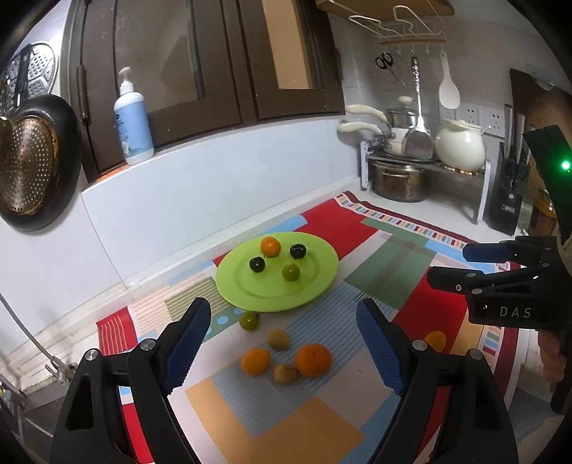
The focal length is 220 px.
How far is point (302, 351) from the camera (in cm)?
22.1
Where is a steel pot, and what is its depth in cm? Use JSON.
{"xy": [398, 182], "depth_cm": 55.1}
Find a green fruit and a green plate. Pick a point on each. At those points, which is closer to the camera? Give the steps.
Green fruit: at (249, 319), depth: about 28.7 cm
Green plate: at (263, 292), depth: about 35.3 cm
Comparison: 28.7 < 35.3
Closer: green fruit
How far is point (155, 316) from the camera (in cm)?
33.1
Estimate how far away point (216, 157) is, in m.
0.384
